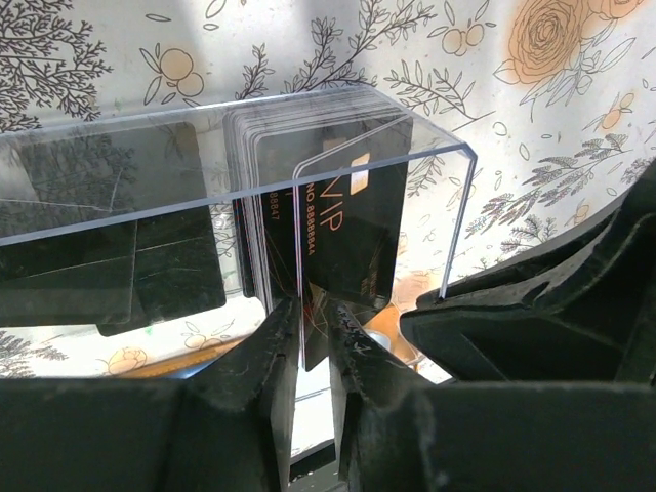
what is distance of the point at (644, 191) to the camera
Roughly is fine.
3 inches
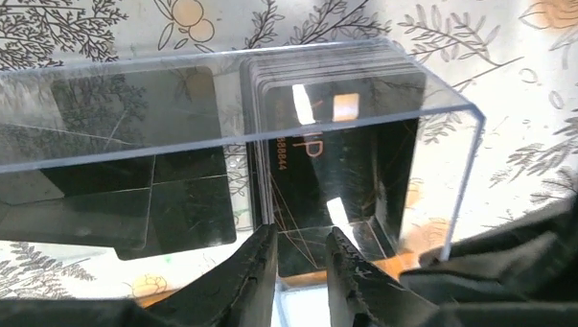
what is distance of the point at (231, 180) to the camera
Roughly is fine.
7 inches
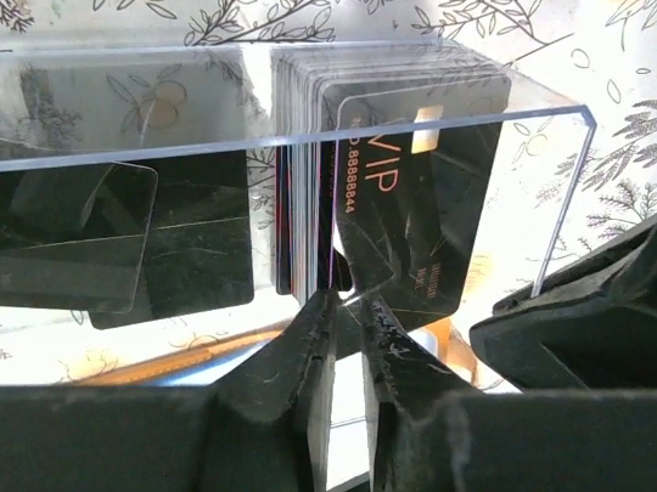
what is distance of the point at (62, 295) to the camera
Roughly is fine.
7 inches
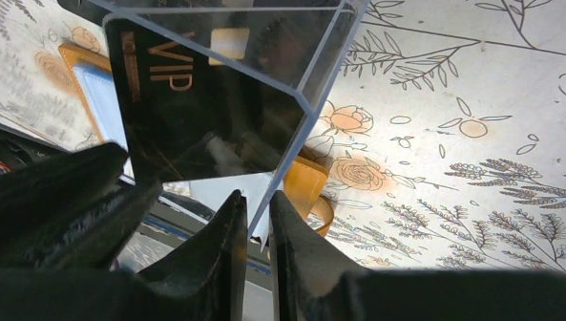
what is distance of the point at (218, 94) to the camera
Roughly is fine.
5 inches
